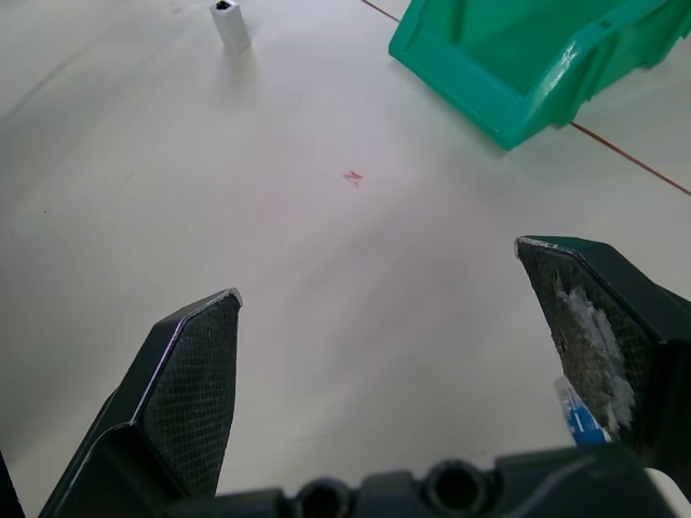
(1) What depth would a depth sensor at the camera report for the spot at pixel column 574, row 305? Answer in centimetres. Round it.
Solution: 8 cm
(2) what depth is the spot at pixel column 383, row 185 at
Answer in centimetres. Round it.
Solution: 26 cm
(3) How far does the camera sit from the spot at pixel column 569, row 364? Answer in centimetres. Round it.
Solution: 8 cm
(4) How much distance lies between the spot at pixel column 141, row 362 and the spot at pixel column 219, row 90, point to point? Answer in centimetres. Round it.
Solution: 30 cm
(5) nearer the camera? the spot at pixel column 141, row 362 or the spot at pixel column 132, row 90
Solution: The spot at pixel column 141, row 362
